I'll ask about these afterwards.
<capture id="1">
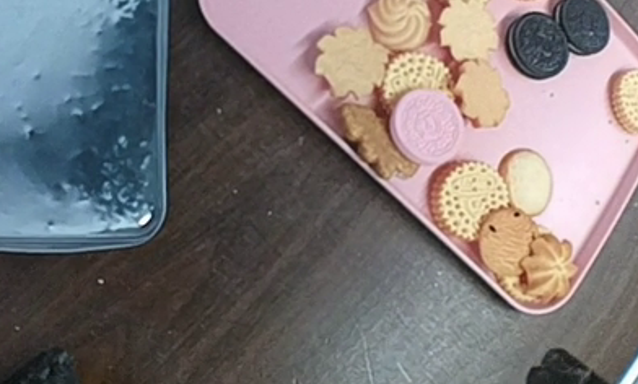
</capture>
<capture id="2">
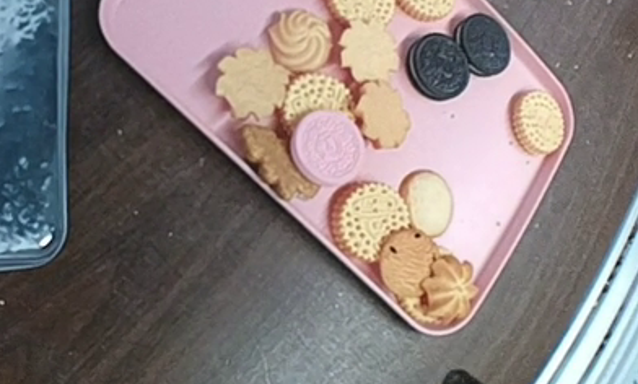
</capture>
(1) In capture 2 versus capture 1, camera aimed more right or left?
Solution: right
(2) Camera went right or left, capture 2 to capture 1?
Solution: left
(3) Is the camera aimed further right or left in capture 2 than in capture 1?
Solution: right
